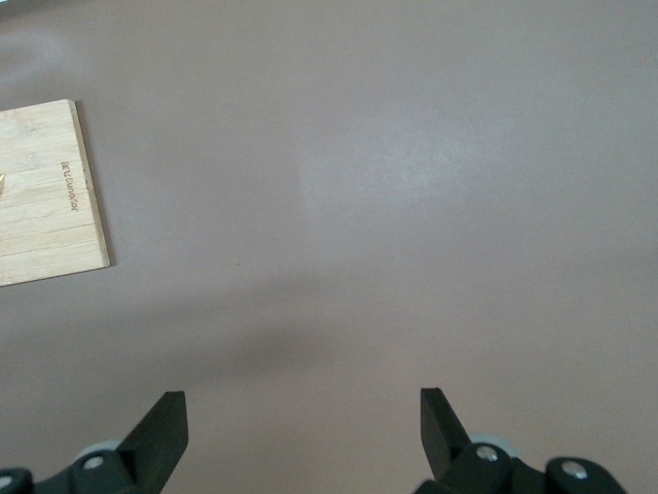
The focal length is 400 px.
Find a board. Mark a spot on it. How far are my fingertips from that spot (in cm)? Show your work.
Where the fingertips would meet: pixel (305, 393), depth ≈ 16.4 cm
Board: pixel (51, 228), depth ≈ 54.5 cm
Forward = object depth - fingertip depth = 54.5 - 16.4 = 38.1 cm
Right of the fingertips ≈ -37.6 cm
Down from the fingertips ≈ -8.7 cm
Total distance = sqrt(forward^2 + right^2 + down^2) = sqrt(38.1^2 + (-37.6)^2 + (-8.7)^2) = 54.2 cm
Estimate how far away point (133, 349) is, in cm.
58.0
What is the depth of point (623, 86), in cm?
53.5
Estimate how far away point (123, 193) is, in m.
0.56
